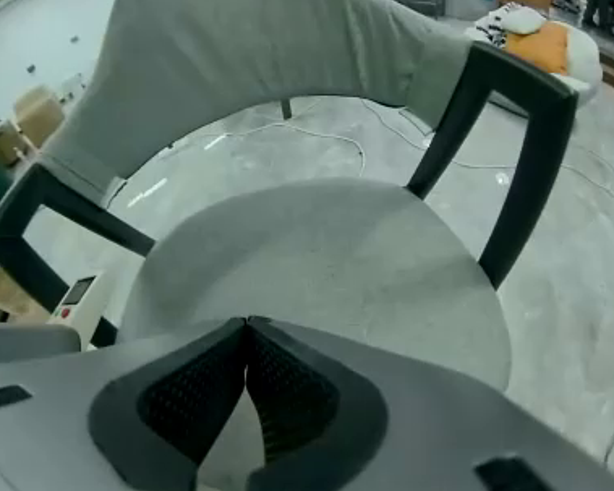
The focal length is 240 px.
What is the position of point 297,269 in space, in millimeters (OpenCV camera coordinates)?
(-11, 27, 280)

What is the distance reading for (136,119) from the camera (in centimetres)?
25.0

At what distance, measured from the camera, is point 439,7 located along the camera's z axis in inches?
83.70

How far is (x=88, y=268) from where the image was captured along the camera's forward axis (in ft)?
2.708

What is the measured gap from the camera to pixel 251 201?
1.162 ft

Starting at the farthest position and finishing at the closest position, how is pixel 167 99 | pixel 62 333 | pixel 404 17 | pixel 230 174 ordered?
pixel 230 174 > pixel 167 99 > pixel 404 17 > pixel 62 333

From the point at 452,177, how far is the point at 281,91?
851mm

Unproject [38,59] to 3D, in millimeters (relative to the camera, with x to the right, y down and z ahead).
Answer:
(-4947, -3365, 1986)

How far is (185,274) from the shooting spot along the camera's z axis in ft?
0.946

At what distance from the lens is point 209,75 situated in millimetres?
276

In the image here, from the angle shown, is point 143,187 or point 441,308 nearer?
point 441,308

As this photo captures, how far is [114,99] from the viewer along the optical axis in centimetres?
21.4

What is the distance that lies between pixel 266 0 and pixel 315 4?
65mm

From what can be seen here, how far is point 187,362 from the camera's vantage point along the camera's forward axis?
70 mm

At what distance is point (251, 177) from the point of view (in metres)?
1.005

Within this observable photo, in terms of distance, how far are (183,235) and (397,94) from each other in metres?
0.352

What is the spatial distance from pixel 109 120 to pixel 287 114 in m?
1.122

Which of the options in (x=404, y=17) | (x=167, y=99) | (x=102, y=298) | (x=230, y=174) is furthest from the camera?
(x=230, y=174)

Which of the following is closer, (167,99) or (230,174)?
(167,99)

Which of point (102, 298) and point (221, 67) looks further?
point (221, 67)

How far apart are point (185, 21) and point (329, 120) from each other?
104.2cm

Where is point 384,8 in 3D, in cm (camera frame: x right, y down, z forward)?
(10.6, -26.0, 20.5)

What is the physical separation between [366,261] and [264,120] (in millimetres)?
1228
